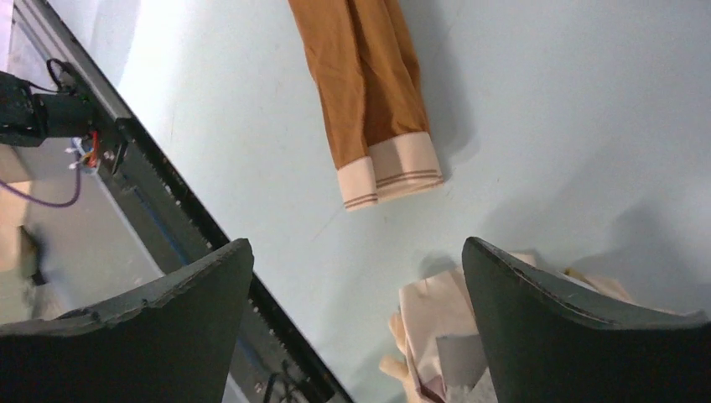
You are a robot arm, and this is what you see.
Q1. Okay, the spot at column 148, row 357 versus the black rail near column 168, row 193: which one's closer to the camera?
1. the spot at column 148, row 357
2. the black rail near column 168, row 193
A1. 1

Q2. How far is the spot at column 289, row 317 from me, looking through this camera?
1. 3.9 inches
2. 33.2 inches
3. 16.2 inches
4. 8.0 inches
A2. 3

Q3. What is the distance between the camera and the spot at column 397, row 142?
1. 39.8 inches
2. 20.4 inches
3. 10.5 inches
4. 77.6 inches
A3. 3

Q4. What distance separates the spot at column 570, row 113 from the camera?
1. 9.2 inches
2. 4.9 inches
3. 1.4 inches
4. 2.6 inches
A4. 1

